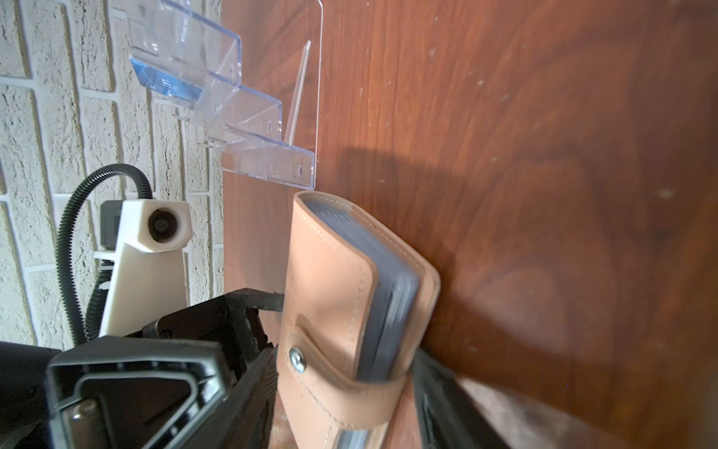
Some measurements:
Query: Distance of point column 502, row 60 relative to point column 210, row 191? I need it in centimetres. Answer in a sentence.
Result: The distance separating point column 210, row 191 and point column 502, row 60 is roughly 56.9 cm.
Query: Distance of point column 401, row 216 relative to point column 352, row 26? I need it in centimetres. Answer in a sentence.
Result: The distance separating point column 352, row 26 and point column 401, row 216 is roughly 8.7 cm.
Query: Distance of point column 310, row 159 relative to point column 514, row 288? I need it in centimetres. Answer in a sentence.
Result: The distance separating point column 514, row 288 and point column 310, row 159 is roughly 12.3 cm.
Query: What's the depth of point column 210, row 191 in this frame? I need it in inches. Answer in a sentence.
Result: In camera coordinates, point column 210, row 191 has a depth of 20.9 in.
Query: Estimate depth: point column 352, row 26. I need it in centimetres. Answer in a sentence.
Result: From where the picture was taken, point column 352, row 26 is about 11.7 cm away.
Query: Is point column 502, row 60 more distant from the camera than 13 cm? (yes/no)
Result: No.
